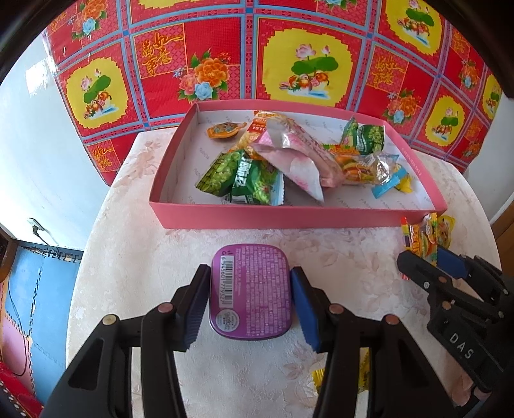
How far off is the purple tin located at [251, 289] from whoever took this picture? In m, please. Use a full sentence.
The distance from the camera to the purple tin located at [251, 289] is 0.10 m.
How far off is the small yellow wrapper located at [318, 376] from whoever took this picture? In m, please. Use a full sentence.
The distance from the camera to the small yellow wrapper located at [318, 376] is 0.08 m.
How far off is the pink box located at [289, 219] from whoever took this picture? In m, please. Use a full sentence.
The distance from the camera to the pink box located at [289, 219] is 0.13 m.
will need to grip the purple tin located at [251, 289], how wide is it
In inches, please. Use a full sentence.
In reality, the purple tin located at [251, 289] is 2 in wide.
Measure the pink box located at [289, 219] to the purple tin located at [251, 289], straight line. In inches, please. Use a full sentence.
Taking depth into account, the pink box located at [289, 219] and the purple tin located at [251, 289] are 2 in apart.
